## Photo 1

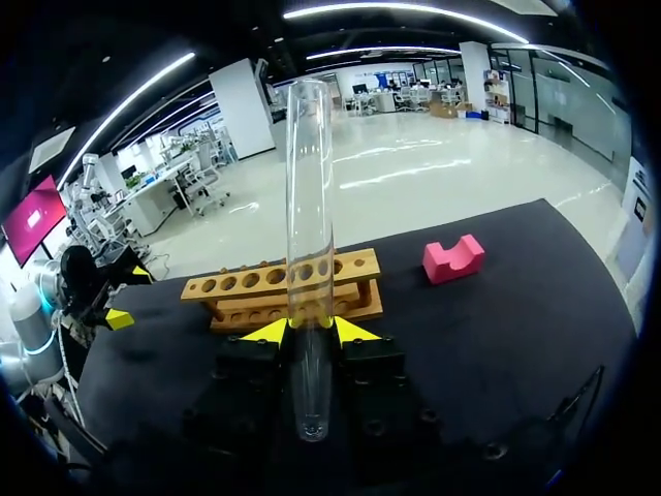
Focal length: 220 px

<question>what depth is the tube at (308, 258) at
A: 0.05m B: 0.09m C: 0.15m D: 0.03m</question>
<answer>B</answer>
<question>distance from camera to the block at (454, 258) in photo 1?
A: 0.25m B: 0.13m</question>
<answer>A</answer>
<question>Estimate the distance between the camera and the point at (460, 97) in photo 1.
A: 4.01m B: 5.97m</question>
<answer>A</answer>
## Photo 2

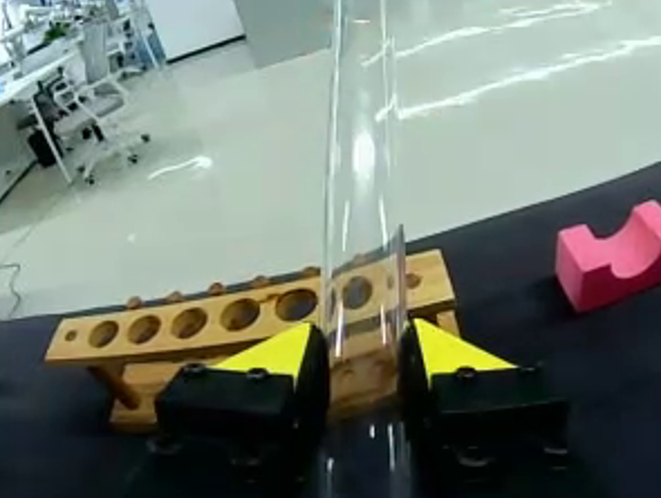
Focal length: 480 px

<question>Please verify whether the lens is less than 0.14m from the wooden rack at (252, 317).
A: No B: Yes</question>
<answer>A</answer>
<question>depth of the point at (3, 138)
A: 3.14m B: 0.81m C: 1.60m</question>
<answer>A</answer>
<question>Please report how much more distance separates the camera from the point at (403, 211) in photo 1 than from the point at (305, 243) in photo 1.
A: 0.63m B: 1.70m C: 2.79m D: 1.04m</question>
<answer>B</answer>
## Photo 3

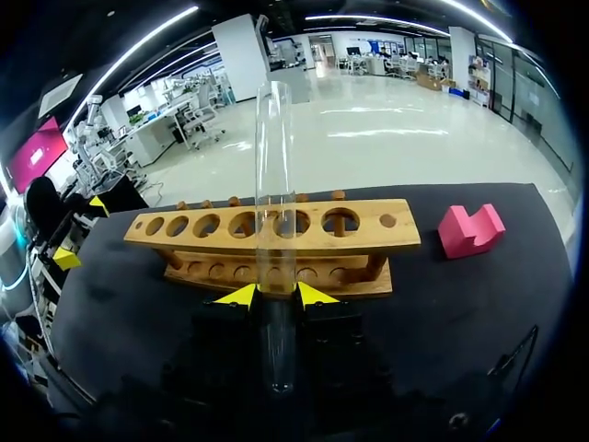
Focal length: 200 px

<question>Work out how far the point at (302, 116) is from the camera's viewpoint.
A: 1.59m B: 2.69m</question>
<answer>B</answer>
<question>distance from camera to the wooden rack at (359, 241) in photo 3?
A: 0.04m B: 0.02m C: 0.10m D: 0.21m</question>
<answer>C</answer>
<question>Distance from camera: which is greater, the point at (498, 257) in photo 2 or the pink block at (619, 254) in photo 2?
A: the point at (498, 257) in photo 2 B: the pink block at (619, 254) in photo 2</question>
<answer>A</answer>
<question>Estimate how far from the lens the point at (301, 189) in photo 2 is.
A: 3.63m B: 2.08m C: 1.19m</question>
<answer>B</answer>
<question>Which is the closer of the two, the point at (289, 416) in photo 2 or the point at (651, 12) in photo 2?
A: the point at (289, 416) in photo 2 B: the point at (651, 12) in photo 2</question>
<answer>A</answer>
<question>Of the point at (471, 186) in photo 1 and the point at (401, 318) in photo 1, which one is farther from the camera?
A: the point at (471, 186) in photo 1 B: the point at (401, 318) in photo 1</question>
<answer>A</answer>
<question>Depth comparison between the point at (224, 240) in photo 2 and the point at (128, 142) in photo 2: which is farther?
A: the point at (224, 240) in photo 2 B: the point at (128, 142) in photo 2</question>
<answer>B</answer>
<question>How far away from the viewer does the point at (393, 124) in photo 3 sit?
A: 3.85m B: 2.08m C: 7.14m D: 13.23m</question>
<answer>B</answer>
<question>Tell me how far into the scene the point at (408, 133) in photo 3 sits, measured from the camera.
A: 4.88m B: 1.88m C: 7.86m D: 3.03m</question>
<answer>B</answer>
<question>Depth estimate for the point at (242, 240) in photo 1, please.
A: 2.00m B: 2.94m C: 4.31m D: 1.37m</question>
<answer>A</answer>
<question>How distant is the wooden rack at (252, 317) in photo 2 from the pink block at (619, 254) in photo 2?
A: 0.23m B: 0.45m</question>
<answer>A</answer>
